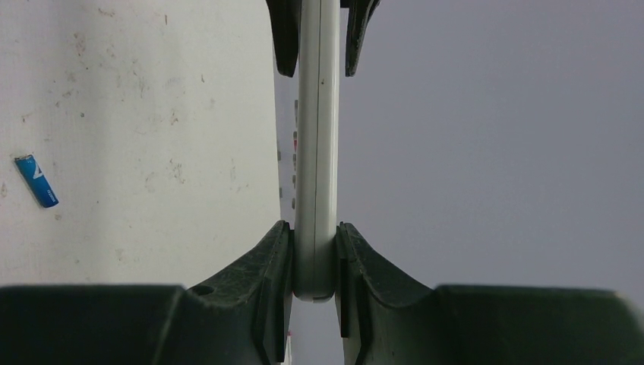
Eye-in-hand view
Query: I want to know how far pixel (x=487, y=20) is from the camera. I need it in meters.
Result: Its depth is about 0.666 meters.
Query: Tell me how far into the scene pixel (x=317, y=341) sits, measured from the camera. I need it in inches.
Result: Depth: 31.3 inches.
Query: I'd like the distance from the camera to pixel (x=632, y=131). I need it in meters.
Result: Roughly 0.601 meters.
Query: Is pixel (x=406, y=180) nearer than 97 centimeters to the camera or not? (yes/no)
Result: Yes.
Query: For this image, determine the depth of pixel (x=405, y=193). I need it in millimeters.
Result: Depth: 726 millimeters.
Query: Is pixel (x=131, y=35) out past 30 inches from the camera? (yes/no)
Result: No.
